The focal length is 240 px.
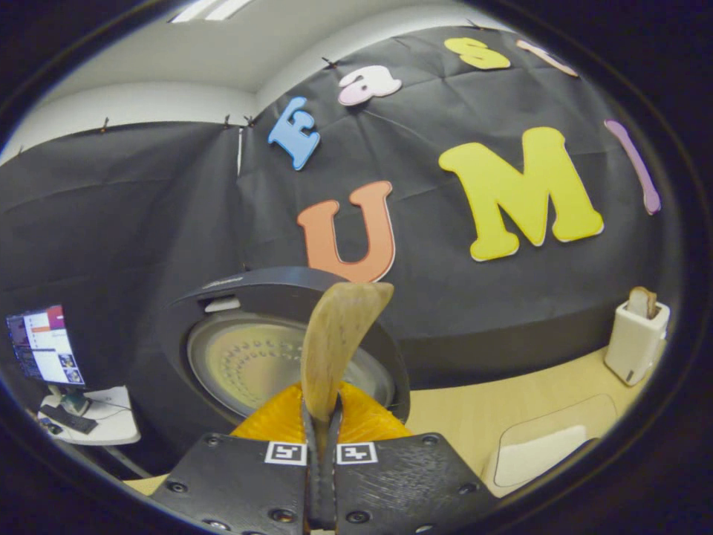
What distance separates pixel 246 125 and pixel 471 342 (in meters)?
1.435

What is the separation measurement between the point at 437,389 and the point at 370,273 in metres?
0.408

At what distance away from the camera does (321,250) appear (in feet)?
2.457

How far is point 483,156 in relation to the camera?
0.490 metres

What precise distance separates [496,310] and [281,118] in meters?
1.128

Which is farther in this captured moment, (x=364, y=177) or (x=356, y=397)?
(x=364, y=177)

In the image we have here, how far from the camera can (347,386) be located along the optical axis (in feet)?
0.394

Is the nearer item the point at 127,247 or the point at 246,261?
the point at 127,247

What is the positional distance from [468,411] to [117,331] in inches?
43.24

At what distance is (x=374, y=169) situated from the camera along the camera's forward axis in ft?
2.155

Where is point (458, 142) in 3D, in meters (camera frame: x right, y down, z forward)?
(0.277, -0.369, 0.521)

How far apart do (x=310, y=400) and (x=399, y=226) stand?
58.0cm

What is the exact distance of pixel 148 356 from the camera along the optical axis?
22.52 inches

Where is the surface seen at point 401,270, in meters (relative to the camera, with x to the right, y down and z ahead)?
(0.116, 0.005, 0.622)

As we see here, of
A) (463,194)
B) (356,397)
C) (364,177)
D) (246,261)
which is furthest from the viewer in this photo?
(246,261)

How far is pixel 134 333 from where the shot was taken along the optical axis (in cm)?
55.8

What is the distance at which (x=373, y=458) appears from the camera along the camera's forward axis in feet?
0.182

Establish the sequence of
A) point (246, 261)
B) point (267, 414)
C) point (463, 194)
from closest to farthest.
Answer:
point (267, 414) < point (463, 194) < point (246, 261)

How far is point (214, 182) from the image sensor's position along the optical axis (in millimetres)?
866

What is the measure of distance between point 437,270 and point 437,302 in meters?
0.087

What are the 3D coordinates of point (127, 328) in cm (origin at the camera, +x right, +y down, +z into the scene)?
(-78.8, 22.3, 54.0)

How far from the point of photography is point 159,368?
0.589m

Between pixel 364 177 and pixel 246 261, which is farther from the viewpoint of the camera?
pixel 246 261
